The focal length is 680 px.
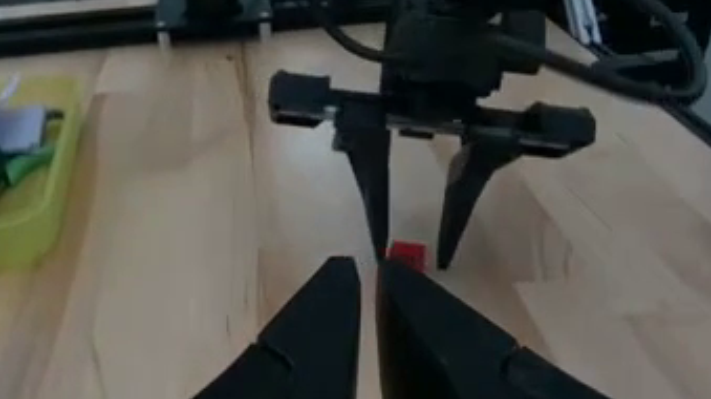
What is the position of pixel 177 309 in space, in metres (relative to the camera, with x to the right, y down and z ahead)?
(-0.099, 0.061, 0.372)

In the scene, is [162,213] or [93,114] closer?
[162,213]

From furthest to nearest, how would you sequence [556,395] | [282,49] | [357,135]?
1. [282,49]
2. [357,135]
3. [556,395]

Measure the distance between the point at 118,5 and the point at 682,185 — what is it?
2.031ft

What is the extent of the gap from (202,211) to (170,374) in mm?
141

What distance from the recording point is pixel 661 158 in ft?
1.627

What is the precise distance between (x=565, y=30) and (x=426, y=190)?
0.339m

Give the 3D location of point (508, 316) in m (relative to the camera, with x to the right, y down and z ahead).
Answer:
(0.080, 0.061, 0.367)

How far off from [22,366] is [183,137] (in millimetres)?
241

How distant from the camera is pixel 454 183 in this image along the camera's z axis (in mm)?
392

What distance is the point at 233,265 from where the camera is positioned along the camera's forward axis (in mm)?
404

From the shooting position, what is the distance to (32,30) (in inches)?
28.38

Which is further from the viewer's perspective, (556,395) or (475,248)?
(475,248)

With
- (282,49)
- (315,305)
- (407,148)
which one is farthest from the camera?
(282,49)

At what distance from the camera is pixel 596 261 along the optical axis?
1.327 ft

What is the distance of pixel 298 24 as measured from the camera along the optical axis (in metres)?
0.725

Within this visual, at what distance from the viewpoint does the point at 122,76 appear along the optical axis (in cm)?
63.6

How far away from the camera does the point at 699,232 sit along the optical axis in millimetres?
426

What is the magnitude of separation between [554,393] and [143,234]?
1.300 ft

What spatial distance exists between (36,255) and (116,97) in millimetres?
235

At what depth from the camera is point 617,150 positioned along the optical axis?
50.5cm

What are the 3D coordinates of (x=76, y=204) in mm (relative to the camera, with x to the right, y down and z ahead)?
(-193, 4, 459)

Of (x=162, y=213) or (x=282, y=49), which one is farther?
(x=282, y=49)
